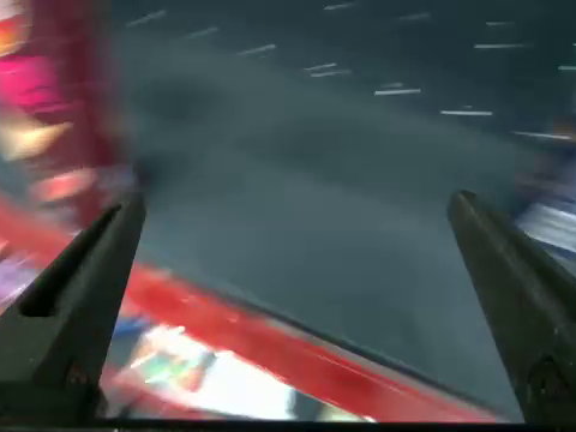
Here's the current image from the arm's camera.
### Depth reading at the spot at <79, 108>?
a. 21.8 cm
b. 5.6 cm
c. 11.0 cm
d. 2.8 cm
a.

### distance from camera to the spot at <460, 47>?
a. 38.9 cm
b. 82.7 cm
a.

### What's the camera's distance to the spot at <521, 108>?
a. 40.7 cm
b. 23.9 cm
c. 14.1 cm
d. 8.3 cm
a.

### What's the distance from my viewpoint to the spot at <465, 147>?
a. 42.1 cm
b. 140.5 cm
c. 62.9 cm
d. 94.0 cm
a.

